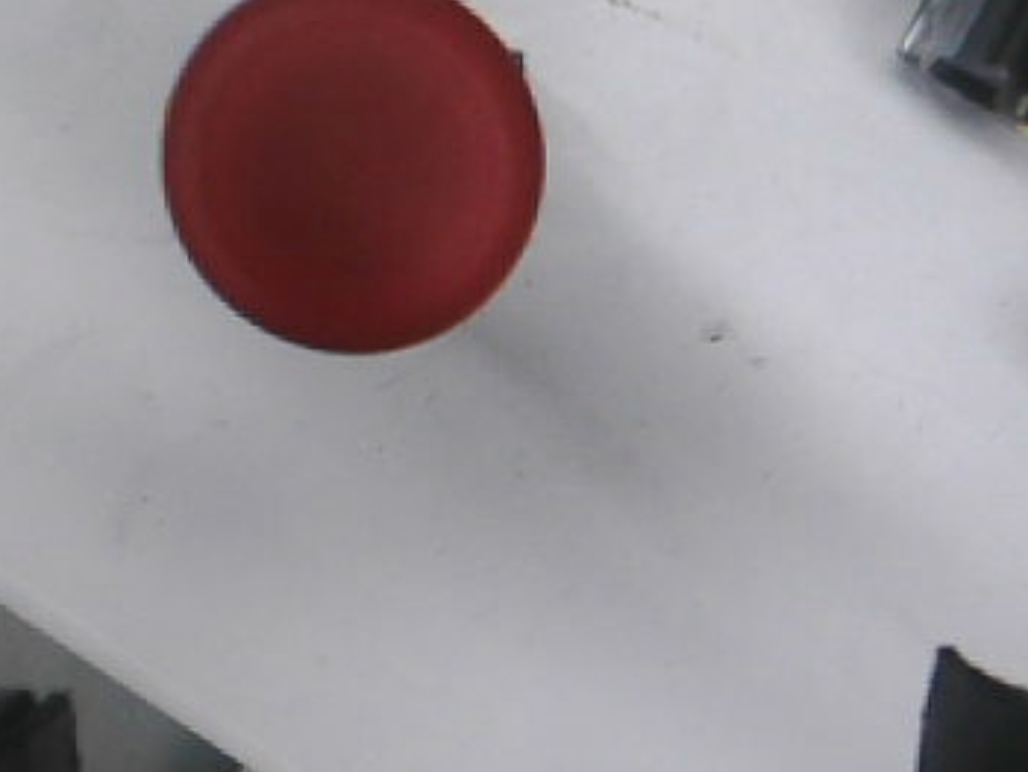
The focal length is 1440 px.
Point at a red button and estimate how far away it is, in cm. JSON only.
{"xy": [353, 162], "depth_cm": 14.3}
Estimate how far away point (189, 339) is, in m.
0.221
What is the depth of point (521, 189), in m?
0.145
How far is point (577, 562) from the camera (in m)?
0.235
